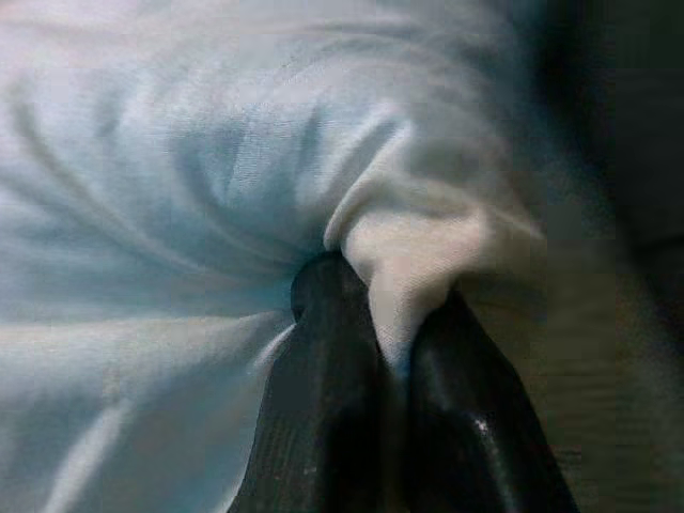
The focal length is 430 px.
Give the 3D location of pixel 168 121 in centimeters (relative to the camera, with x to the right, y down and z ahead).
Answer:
(-3.4, -2.6, 8.6)

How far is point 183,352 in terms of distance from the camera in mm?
90

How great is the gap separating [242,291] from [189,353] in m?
0.016

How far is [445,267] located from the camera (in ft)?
0.216

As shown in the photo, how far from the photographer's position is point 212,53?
0.091 meters

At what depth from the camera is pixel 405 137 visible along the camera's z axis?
7.5cm

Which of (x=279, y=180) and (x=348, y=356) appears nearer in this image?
(x=348, y=356)

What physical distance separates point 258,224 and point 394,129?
0.104ft

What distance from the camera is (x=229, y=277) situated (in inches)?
3.67

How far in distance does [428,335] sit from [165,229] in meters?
0.058

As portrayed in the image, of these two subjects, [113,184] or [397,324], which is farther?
[113,184]

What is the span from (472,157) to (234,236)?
48 mm

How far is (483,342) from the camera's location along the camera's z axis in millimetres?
63

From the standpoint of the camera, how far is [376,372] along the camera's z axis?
0.203 ft

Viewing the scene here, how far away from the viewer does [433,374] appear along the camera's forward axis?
0.061m

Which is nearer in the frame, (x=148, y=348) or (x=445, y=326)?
(x=445, y=326)

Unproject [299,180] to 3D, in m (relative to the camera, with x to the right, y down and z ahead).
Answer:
(-0.008, -0.014, 0.082)

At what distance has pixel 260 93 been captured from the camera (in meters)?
0.082

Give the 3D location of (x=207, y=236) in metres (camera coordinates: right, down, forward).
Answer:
(-0.027, -0.004, 0.088)

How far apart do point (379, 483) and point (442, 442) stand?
0.013m
